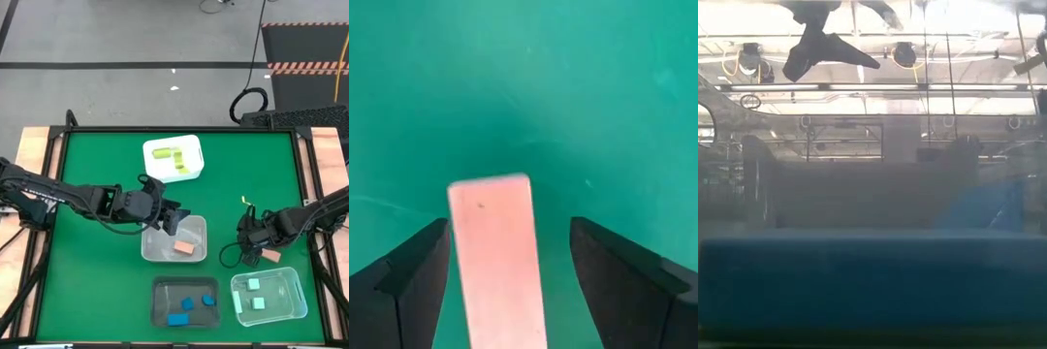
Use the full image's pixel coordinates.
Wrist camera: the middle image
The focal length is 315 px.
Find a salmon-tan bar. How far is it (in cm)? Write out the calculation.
Pixel: (496, 262)
Edge pixels: (459, 269), (538, 260)
Apparent span = √((538 − 459)² + (269 − 260)²) = 80 px
Physical span ≈ 2.7 cm
Depth = focal length × physical span / apparent span = 315 × 2.7 / 80 = 10.6 cm
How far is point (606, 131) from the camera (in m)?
0.114
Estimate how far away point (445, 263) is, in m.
0.095
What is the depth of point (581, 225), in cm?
9.7
